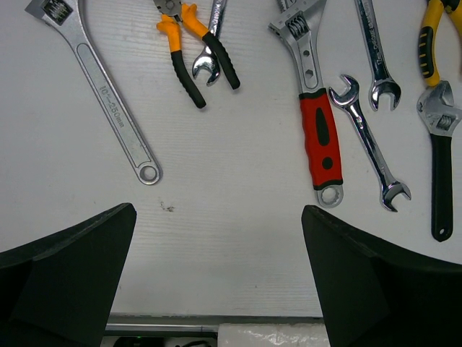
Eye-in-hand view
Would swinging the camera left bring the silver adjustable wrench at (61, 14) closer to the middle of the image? yes
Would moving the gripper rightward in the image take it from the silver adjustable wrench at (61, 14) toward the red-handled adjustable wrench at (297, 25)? yes
